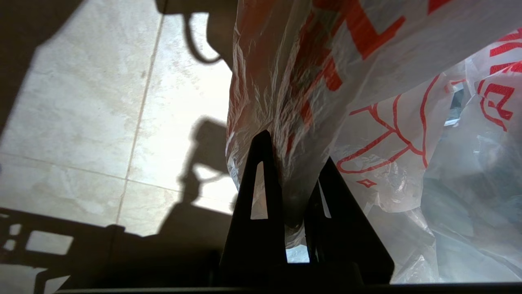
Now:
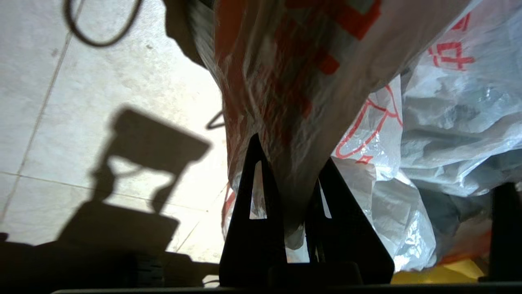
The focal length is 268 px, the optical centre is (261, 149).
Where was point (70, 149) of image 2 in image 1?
[162, 157]
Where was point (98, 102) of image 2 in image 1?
[181, 115]
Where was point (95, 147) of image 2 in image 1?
[181, 155]
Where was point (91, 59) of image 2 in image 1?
[172, 76]
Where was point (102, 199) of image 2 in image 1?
[190, 201]
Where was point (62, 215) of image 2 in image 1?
[160, 213]
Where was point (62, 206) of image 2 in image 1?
[159, 205]
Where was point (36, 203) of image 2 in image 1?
[140, 202]
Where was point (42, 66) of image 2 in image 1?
[135, 87]
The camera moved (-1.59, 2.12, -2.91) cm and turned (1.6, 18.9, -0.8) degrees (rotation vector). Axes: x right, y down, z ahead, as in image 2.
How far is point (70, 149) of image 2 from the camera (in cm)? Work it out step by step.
In image 1: (162, 157)
Lens distortion: small
Without the rotation = (162, 157) rotated by (-1.6, -18.9, 0.8) degrees = (42, 165)
Parallax in x = 42 − 70 = -28 px
Pixels from centre = 42 − 261 = -219 px
Depth = (focal length × move right − pixels from centre × move ahead) ÷ parallax = (268 × (-1.59) − (-219) × (-2.91)) ÷ (-28) = (-426.12 − 637.29) ÷ (-28) = -1063.41 ÷ (-28) = 38.0 cm
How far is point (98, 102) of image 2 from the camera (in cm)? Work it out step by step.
In image 1: (181, 115)
Lens distortion: small
Without the rotation = (181, 115) rotated by (-1.6, -18.9, 0.8) degrees = (71, 115)
Parallax in x = 71 − 98 = -27 px
Pixels from centre = 71 − 261 = -190 px
Depth = (focal length × move right − pixels from centre × move ahead) ÷ parallax = (268 × (-1.59) − (-190) × (-2.91)) ÷ (-27) = (-426.12 − 552.9) ÷ (-27) = -979.02 ÷ (-27) = 36.3 cm
